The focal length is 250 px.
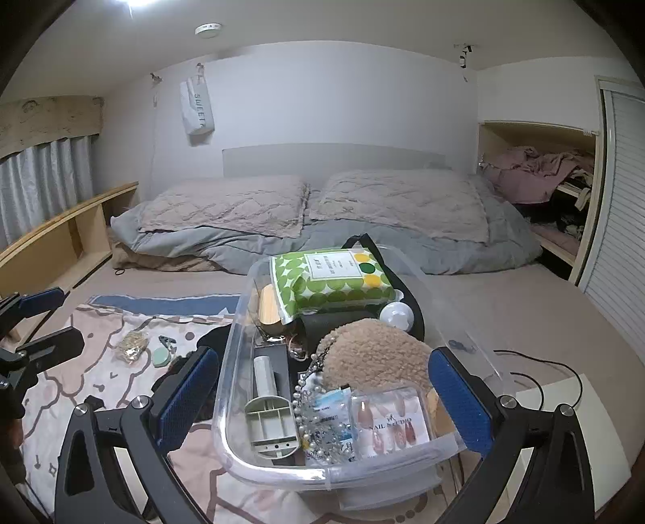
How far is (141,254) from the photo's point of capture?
31.04 inches

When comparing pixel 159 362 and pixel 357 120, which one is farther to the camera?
pixel 357 120

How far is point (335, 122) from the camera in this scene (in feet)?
3.43

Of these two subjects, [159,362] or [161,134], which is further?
[161,134]

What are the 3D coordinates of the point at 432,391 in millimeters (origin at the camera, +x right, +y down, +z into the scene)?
(107, 114, 211)

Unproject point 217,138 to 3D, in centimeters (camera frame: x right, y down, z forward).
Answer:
(-53.8, -69.8, 102.8)

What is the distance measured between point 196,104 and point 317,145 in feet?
2.09

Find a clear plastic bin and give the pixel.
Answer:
(238, 403)

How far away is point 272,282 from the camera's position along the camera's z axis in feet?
1.25

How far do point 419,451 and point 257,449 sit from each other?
147 mm

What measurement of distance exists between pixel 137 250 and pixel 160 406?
3.156ft

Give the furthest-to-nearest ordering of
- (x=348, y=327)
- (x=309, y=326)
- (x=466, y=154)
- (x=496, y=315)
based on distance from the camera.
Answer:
(x=466, y=154) > (x=496, y=315) > (x=309, y=326) > (x=348, y=327)

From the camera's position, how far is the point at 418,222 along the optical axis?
0.84 metres

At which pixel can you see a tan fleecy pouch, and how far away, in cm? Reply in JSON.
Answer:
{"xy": [375, 355], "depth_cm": 23.4}

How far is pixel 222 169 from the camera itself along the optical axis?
111.1 centimetres

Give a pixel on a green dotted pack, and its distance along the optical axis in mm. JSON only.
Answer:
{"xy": [334, 281], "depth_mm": 342}

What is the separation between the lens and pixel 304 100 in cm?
98.2

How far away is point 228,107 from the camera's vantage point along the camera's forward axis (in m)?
0.95

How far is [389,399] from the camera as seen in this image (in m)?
0.21

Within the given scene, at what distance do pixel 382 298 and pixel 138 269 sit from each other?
38.19 inches

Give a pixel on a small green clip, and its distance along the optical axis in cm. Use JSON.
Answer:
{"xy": [165, 350], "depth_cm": 45.9}
